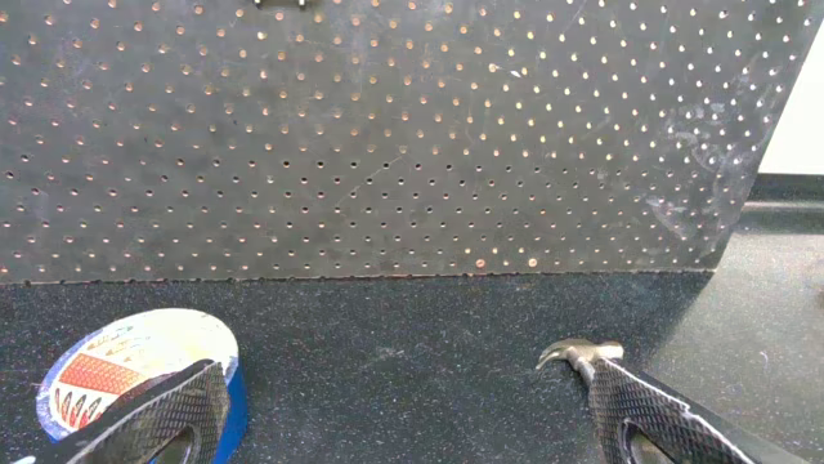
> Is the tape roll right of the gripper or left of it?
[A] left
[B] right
A
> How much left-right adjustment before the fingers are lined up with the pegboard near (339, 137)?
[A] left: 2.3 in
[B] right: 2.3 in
A
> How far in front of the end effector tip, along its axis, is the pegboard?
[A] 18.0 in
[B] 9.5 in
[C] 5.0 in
B
